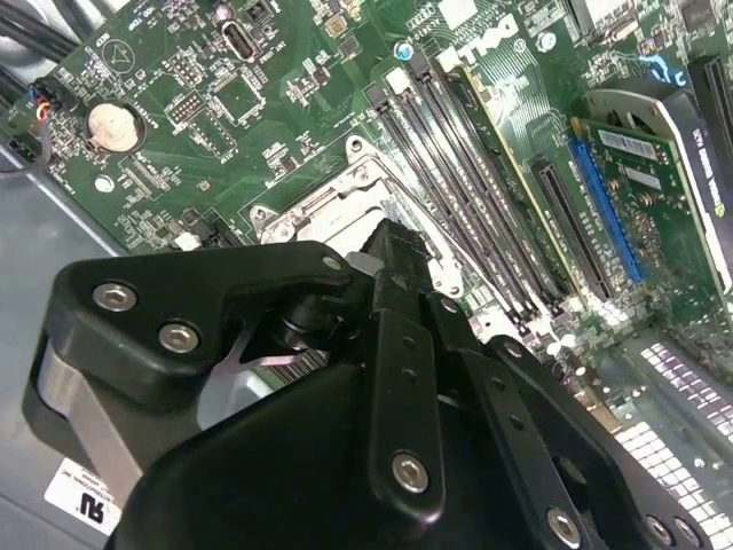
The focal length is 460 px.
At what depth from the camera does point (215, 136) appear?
0.20m

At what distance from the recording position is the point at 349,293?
4.64 inches

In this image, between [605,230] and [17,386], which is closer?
[17,386]

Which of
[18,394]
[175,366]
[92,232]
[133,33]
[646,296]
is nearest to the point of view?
[175,366]

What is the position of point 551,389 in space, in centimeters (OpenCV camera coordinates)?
(4.6, 2.9, 11.2)

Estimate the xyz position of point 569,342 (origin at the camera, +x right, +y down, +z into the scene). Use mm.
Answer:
(120, 41, 264)

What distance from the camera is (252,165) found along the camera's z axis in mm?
208

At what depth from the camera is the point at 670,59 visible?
0.20m

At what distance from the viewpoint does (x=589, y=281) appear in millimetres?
249

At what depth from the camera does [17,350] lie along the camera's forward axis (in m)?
0.14

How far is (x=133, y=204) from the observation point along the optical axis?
0.21m

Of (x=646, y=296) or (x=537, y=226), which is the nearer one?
(x=537, y=226)

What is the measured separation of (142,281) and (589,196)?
22.1 centimetres

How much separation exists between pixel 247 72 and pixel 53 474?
0.529ft

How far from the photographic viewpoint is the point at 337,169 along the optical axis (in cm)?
21.2

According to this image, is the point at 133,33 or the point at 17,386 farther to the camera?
the point at 133,33

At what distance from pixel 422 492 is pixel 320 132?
0.17 meters

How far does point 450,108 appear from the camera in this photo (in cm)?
20.1

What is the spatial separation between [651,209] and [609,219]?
42 millimetres

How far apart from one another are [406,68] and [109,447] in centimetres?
17.6

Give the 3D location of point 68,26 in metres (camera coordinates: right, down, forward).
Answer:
(-0.125, -0.103, 0.188)

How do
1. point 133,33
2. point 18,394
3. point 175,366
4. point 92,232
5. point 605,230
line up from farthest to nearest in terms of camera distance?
point 605,230, point 92,232, point 133,33, point 18,394, point 175,366

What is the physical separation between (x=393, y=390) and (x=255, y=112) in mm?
158
